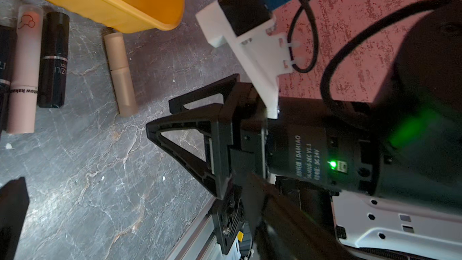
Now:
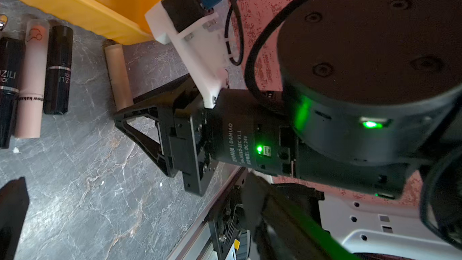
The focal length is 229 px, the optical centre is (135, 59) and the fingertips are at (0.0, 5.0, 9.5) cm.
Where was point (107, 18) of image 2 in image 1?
[109, 5]
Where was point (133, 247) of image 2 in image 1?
[135, 243]
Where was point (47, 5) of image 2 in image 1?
out of view
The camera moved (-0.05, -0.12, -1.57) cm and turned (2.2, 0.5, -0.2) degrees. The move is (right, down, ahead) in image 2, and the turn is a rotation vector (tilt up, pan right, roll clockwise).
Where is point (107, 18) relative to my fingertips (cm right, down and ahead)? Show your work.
Same point in image 1: (109, 5)
Lens distortion: small
Without the rotation = (109, 5) rotated by (-2.2, -0.5, 0.2) degrees = (107, 14)
Disparity in y = 14 - 18 = -4 px, too small to triangulate
Depth ~ 20.0 cm
Right of the camera ~ -2.5 cm
Down from the camera ~ -3.4 cm
Offset = (right, down, depth) - fingertips = (-2.5, -3.4, 20.0) - (0.0, 5.0, 9.5) = (-2.5, -8.4, 10.5) cm
Would the fingertips close on that exact spot? no
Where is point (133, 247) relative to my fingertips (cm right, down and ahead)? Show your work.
Same point in image 1: (135, 243)
Lens distortion: small
Without the rotation = (135, 243) rotated by (-2.2, -0.5, 0.2) degrees = (132, 258)
Disparity in y = 258 - 247 = 11 px
Pixels from centre = 258 - 59 = 199 px
Depth = (focal length * move down - pixels from centre * move ahead) / disparity = (229 * (-0.12) - 199 * (-1.57)) / 11 = (-27.48 - (-312.43)) / 11 = 284.95 / 11 = 25.9 cm
Right of the camera ~ -0.3 cm
Down from the camera ~ 20.0 cm
Offset = (right, down, depth) - fingertips = (-0.3, 20.0, 25.9) - (0.0, 5.0, 9.5) = (-0.3, 15.0, 16.4) cm
Would the fingertips close on that exact spot? no
